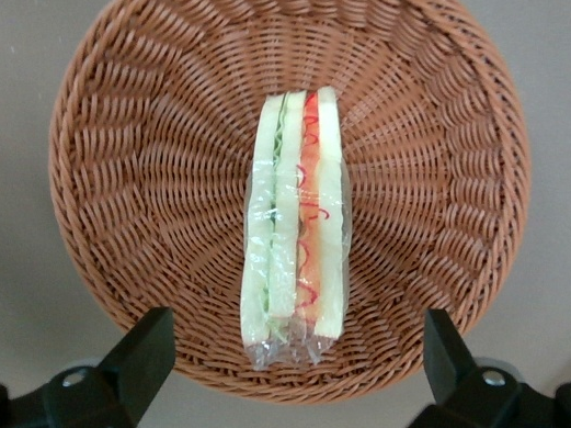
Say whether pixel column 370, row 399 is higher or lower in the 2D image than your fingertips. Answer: lower
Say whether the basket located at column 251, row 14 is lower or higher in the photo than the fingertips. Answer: higher
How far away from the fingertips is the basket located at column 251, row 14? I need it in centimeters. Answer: 20.0
